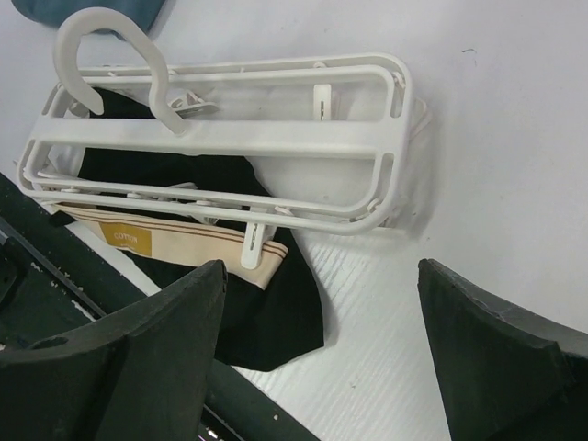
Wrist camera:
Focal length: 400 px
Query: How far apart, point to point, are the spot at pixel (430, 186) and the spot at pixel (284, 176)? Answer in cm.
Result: 11.8
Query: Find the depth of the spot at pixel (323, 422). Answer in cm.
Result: 27.9
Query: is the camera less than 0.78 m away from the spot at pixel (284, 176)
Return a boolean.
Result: true
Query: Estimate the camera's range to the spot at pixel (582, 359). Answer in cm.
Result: 5.2
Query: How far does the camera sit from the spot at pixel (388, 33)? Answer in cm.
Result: 32.9
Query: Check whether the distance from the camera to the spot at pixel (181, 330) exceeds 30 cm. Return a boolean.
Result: false
